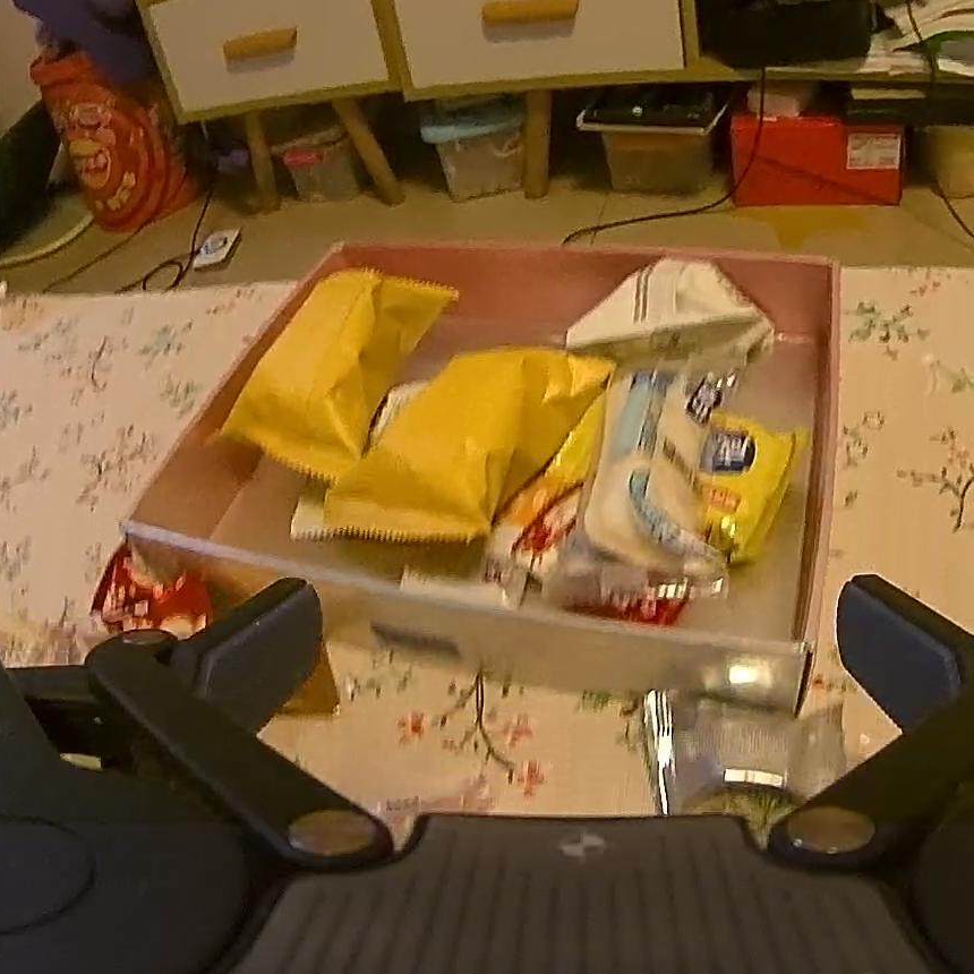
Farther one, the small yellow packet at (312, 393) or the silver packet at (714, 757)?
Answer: small yellow packet
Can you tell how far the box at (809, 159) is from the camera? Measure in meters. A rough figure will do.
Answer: 1.02
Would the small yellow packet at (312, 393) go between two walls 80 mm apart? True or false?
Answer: true
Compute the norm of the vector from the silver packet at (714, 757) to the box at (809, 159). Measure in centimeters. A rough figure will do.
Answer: 93
